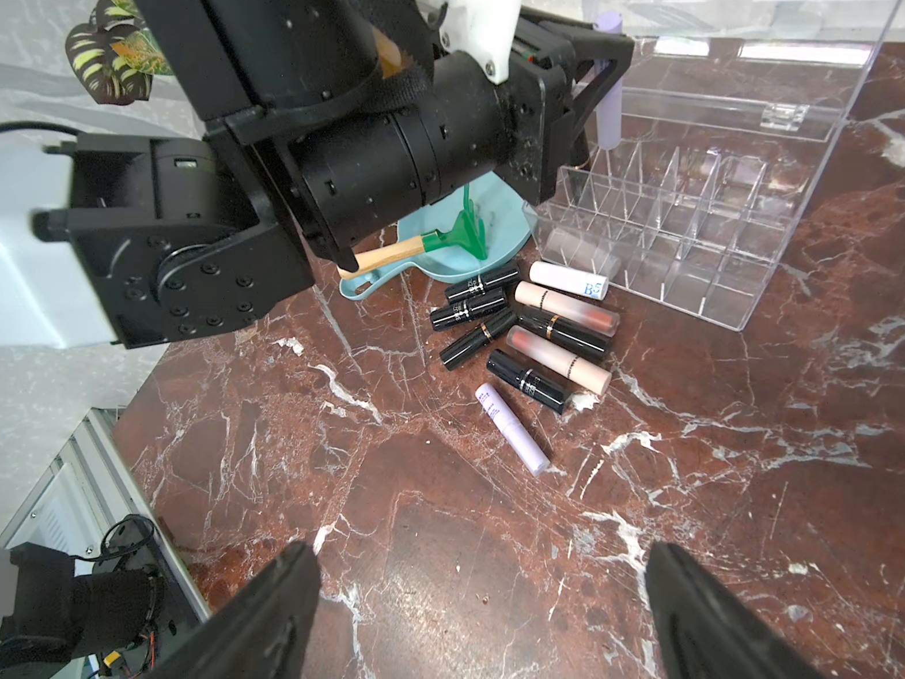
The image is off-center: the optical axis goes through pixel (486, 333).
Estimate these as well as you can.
Input: Write the position of the blue dustpan relative to the camera as x, y, z, in millimeters, using the axes x right, y down, z forward.
Output: (-33, -70, 411)
Input: Work out the vector from the gripper's fingertips to the beige tube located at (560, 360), giving x, y, z in millimeters along the camera axes x right, y down, z forward.
Output: (65, -32, 222)
